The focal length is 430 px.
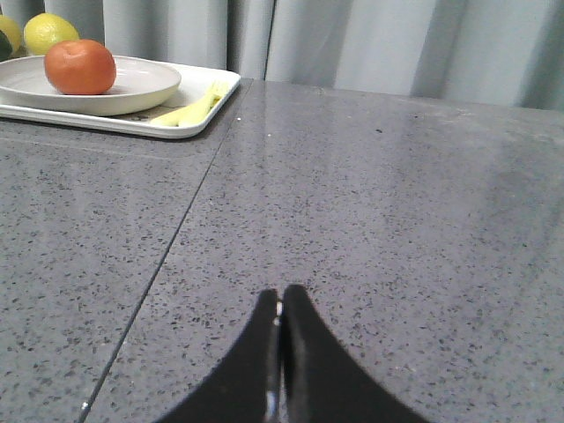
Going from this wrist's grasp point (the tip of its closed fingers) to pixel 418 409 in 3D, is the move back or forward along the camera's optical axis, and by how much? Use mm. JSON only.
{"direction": "forward", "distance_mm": 57}

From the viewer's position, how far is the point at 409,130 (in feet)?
1.646

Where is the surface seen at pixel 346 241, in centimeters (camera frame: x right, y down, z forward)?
(4.0, 2.6, 27.8)

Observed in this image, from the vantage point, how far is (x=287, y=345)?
87mm

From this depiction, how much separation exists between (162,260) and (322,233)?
0.340 ft

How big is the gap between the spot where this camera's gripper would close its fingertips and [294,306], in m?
0.019

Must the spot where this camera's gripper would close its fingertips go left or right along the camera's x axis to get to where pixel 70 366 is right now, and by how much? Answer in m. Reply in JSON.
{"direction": "left", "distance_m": 0.088}

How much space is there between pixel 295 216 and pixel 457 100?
0.468 metres

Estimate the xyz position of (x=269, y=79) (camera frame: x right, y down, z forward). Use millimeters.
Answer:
(-24, -190, 671)

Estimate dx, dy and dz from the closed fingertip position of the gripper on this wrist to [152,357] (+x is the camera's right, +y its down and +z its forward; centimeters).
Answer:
(-5.7, 3.5, 6.9)

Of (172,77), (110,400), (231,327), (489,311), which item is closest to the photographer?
(110,400)

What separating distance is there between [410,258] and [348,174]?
122 millimetres

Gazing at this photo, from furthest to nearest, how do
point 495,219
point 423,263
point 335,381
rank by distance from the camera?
point 495,219, point 423,263, point 335,381

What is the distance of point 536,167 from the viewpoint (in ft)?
1.401

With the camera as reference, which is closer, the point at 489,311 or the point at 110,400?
the point at 110,400

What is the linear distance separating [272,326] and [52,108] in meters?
0.401

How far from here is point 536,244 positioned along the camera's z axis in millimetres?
296

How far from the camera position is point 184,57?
66.3 centimetres

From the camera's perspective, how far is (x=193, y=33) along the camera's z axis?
64.2cm

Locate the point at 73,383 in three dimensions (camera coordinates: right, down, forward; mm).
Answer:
(-83, 72, 172)

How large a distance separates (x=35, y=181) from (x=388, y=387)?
0.891 feet

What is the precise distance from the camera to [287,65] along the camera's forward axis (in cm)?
65.1

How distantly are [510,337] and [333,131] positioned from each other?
0.303 meters

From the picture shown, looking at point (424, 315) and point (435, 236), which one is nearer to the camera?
point (424, 315)

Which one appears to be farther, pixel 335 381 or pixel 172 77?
pixel 172 77

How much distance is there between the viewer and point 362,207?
1.057ft

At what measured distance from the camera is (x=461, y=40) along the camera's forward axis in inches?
24.52
